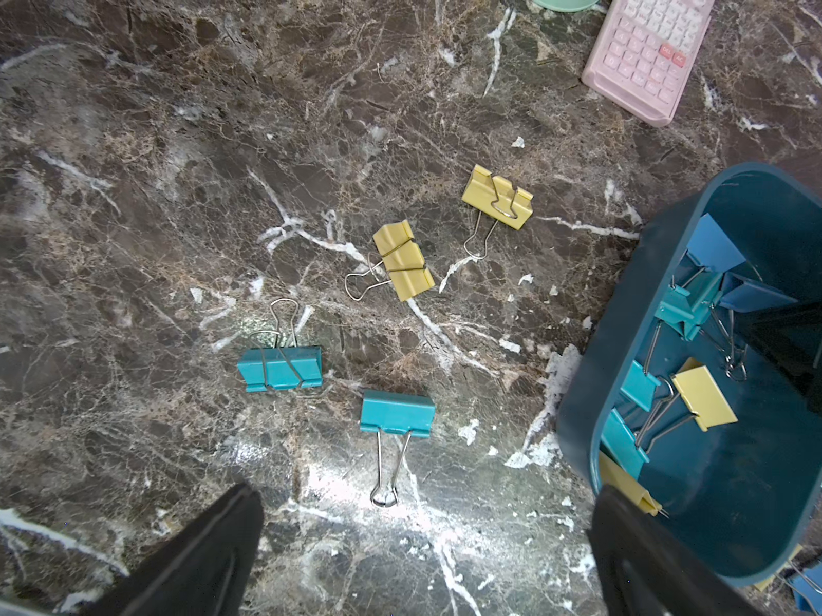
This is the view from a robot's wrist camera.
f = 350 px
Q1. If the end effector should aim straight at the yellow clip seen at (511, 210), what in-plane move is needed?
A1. Right by 2.3 in / up by 1.5 in.

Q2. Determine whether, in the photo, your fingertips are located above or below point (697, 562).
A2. Above.

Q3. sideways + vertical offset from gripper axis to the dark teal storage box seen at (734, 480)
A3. Right by 9.2 in / down by 5.4 in.

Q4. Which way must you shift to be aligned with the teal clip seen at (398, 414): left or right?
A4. Left.

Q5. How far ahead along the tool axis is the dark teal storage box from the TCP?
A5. 4.4 in.

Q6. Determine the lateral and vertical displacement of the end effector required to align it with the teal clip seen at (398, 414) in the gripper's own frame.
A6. Left by 0.7 in / down by 3.2 in.

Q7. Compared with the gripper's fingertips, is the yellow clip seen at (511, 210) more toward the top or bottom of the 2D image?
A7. Top.

